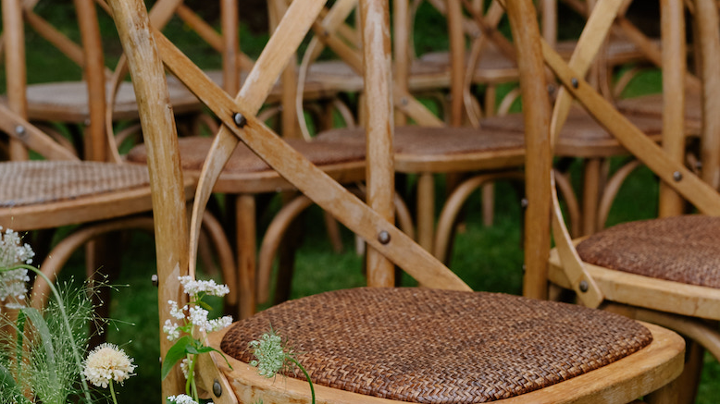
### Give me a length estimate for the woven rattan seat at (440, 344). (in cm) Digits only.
39

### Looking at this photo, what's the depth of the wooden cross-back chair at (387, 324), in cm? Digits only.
182

